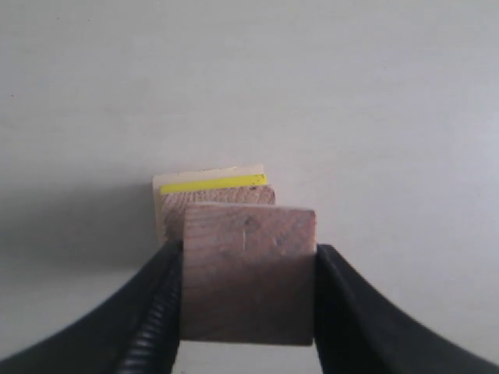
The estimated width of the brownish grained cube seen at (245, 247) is 1.4 inches.
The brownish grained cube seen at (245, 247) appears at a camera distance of 4.2 inches.
